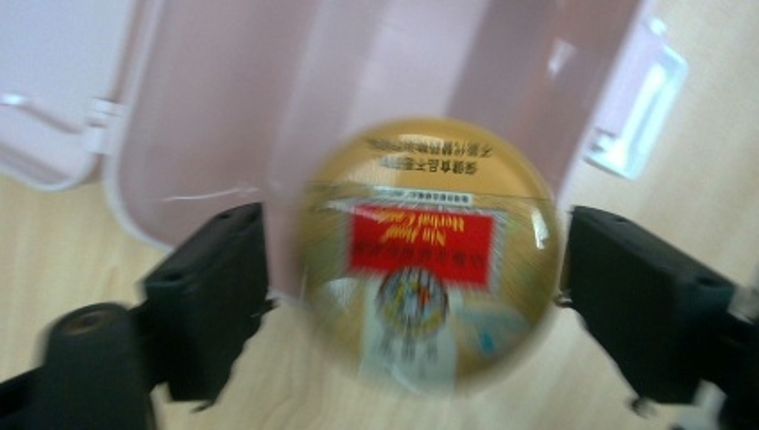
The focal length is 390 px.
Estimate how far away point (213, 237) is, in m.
0.080
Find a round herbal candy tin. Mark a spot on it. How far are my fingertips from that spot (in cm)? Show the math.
Where the fingertips would meet: pixel (412, 241), depth: about 11.4 cm
Round herbal candy tin: pixel (428, 232), depth: about 9.0 cm
Ahead = object depth - fingertip depth = 9.0 - 11.4 = -2.4 cm
Right of the fingertips: about 0.2 cm
Down from the fingertips: about -0.4 cm
Distance = sqrt(ahead^2 + right^2 + down^2) = sqrt((-2.4)^2 + 0.2^2 + (-0.4)^2) = 2.4 cm
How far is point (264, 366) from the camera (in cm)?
28.7
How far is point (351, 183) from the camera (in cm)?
9.2
